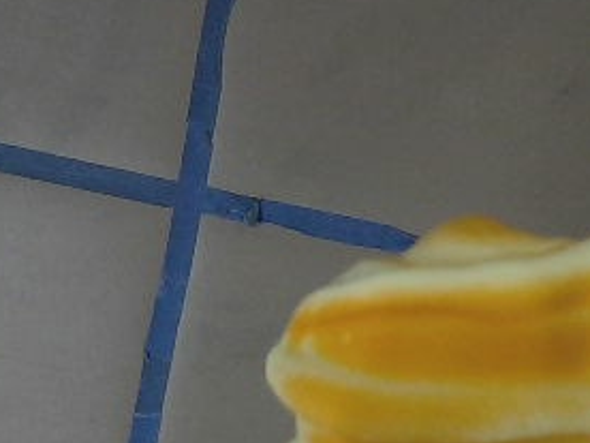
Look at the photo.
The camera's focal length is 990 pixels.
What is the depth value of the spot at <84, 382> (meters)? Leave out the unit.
0.380

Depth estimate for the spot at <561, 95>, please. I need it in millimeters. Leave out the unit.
353

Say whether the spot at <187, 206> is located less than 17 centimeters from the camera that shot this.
No

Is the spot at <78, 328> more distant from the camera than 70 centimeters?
No

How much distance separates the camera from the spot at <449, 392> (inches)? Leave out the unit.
5.1

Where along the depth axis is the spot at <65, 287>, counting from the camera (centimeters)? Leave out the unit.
37.4

